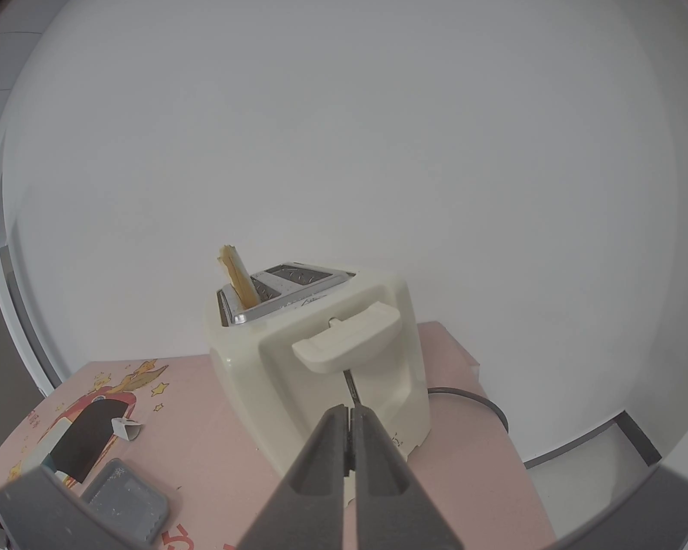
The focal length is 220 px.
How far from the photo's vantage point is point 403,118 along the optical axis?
0.928 feet

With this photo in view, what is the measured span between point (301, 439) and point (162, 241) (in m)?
0.44

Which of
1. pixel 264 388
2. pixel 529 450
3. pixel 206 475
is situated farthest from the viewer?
pixel 529 450

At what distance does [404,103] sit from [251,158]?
0.783 ft

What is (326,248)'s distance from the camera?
1.132ft

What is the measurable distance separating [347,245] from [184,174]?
30.8 centimetres

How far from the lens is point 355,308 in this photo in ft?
0.38

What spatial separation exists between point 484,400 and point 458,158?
32.4 cm

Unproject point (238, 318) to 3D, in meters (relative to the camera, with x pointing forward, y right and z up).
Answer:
(0.133, -0.067, -0.027)

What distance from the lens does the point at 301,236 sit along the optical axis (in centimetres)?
33.8

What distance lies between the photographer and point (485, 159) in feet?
0.95

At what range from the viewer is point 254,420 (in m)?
0.09

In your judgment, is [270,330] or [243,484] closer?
[270,330]

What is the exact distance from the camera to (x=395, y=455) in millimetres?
56

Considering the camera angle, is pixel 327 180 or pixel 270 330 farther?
pixel 327 180

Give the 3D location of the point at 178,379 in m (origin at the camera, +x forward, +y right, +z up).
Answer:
(0.343, -0.319, -0.193)

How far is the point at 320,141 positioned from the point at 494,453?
1.349ft

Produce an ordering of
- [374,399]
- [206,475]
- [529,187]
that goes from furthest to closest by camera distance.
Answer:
[529,187] > [206,475] > [374,399]

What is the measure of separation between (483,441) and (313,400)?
167mm

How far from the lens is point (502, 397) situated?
15.55 inches

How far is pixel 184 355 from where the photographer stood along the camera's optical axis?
1.426 ft

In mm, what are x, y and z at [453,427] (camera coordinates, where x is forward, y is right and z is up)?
(171, 104, -144)

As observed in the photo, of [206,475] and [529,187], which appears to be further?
[529,187]
